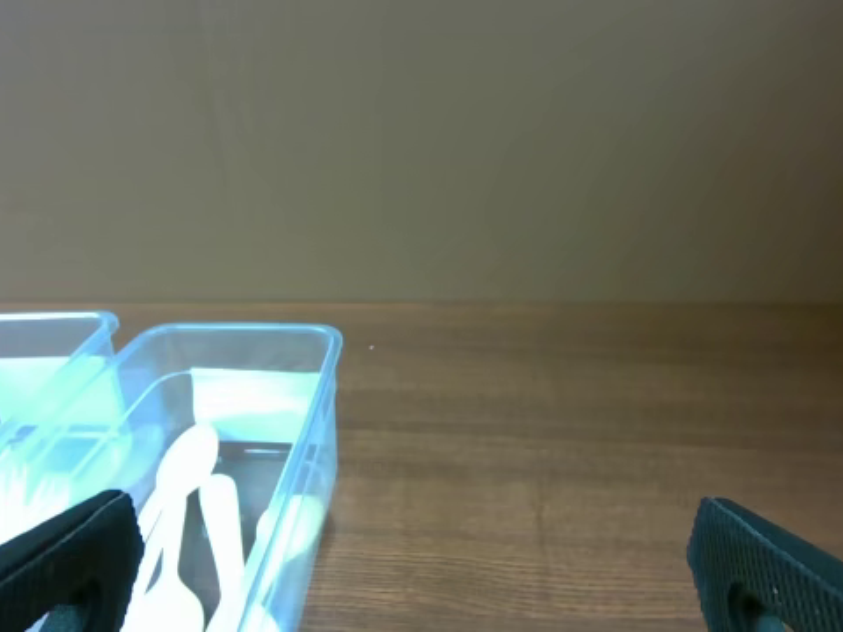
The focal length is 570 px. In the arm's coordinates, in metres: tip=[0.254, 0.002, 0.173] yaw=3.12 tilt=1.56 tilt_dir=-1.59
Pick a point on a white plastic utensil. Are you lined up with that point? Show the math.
White plastic utensil: pixel (218, 490)
Spot straight below the gripper: below the picture
Error right in the picture ≈ -0.122 m
Error up in the picture ≈ 0.196 m
Picture right, in the arm's axes = (cos(yaw), sin(yaw)) = (cos(3.12), sin(3.12)) = (-1.000, 0.022)
Picture up, in the arm's axes = (-sin(yaw), cos(yaw)) = (-0.022, -1.000)
Move = error right · picture right + error up · picture up = -0.122 · (-1.000, 0.022) + 0.196 · (-0.022, -1.000) = (0.118, -0.199) m
Goal = tip + move = (0.254, 0.002) + (0.118, -0.199) = (0.372, -0.197) m
Length of the move = √(0.118² + (-0.199)²) = 0.231 m
Lined up (within 0.02 m)? 0.231 ≥ 0.02, so no
